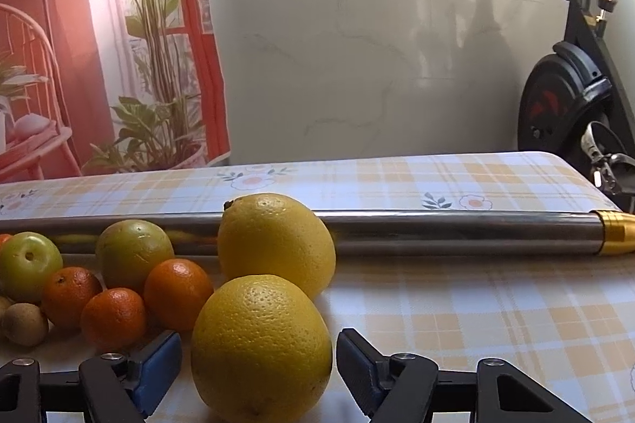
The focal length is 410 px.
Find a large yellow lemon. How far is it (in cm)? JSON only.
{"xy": [260, 358], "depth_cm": 11.2}
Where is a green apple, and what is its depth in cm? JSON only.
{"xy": [28, 258], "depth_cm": 22.3}
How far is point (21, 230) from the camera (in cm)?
27.7
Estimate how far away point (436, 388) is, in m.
0.081
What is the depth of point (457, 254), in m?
0.220
